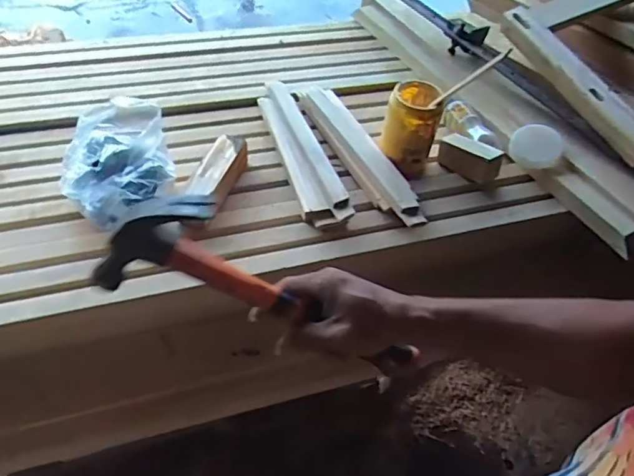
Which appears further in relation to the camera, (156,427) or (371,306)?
(156,427)

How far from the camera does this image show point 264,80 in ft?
3.35

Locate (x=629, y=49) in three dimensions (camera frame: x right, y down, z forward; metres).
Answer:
(0.634, -0.382, 0.994)

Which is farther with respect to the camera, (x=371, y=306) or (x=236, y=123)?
(x=236, y=123)

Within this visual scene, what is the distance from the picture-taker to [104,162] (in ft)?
2.41

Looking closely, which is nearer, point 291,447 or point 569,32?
point 569,32

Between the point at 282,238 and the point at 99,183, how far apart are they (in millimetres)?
287

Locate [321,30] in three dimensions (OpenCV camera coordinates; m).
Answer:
(0.010, -0.487, 1.151)

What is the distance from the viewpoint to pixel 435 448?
1472 millimetres

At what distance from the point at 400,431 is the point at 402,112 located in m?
1.05

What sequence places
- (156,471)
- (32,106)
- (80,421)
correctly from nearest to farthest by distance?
1. (80,421)
2. (32,106)
3. (156,471)

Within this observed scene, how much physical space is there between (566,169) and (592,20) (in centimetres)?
38.0

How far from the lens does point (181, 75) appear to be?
102.1 cm

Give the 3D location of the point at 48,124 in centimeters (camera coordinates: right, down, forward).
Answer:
(-49.9, -21.1, 91.2)

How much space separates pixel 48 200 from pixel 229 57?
1.607ft

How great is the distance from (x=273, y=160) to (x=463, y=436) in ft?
3.60

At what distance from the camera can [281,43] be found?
1.11m

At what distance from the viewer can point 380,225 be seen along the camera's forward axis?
31.79 inches

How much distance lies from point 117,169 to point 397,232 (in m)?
0.45

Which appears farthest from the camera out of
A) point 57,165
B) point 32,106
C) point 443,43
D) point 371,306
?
point 443,43

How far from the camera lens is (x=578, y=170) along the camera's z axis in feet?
2.81

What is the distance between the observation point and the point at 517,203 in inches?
34.03

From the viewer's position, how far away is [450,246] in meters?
0.83
